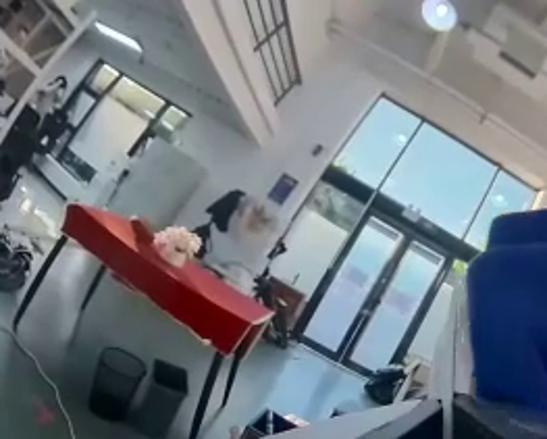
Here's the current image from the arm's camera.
(1) For this image, determine the depth of the point at column 221, row 59. Report lengths in m. Roughly is fine.
Solution: 3.6
(2) Which is nearer in depth, the point at column 321, row 398 or the point at column 325, row 231?
Solution: point at column 321, row 398
(3) What's farther from the viewpoint: the point at column 225, row 80 or the point at column 460, row 78?
Solution: point at column 460, row 78
(4) If I'm looking through this camera, how far away is the point at column 229, row 265 (m)? Roughly is fine.
Solution: 4.0
(5) How far does the point at column 321, row 398 sit from the point at column 460, row 78 (m)? Roughly is fine.
Solution: 5.5
(6) What's the distance to the point at column 381, row 152 from the camera position (m)? Roughly is fine.
Solution: 5.2
(7) Distance between the point at column 221, row 59 and the point at column 381, row 152 please
Report lengths in m. Roughly is fine.
Solution: 2.9
